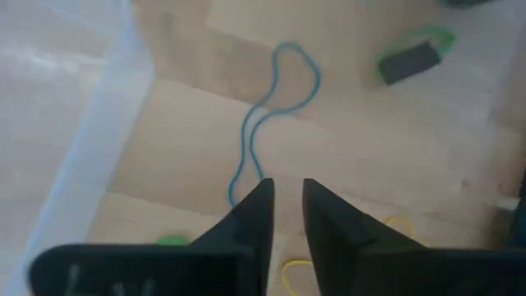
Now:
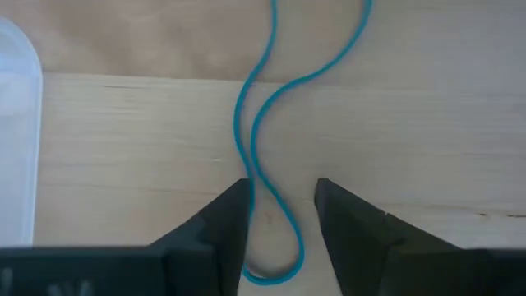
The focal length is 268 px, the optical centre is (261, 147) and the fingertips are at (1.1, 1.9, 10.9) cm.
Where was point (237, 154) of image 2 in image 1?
[240, 147]
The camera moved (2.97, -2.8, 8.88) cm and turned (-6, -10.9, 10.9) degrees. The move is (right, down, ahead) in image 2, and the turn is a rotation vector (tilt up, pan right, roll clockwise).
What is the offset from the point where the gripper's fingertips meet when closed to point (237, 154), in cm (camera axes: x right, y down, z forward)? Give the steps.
Same point in image 1: (240, 147)
Lens distortion: small
With the camera's turn undone = (240, 147) rotated by (6, 10.9, -10.9) degrees = (289, 118)
Parallax in x = 289 - 237 = 52 px
Pixels from centre = 289 - 261 = 28 px
Depth = (focal length * move right - pixels from centre * move ahead) / parallax = (268 * 2.97 - 28 * 8.88) / 52 = (795.96 - 248.64) / 52 = 547.32 / 52 = 10.5 cm
Right of the camera = (x - centre x) * depth / focal length = (237 - 261) * 10.5 / 268 = -0.9 cm
Down from the camera = (y - centre y) * depth / focal length = (154 - 147) * 10.5 / 268 = 0.3 cm
Offset = (right, down, depth) - fingertips = (-0.9, 0.3, 10.5) - (1.1, 1.9, 10.9) = (-2.0, -1.6, -0.4) cm
Would closing now pinch that exact spot? maybe
